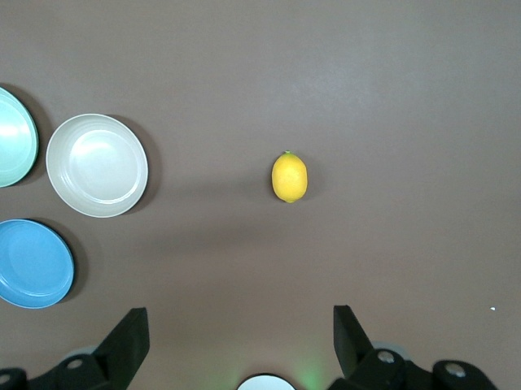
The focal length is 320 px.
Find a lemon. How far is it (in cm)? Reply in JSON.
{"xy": [290, 172], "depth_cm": 54.3}
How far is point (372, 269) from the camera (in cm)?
63.3
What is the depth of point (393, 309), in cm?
64.9
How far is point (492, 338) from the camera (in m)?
0.651
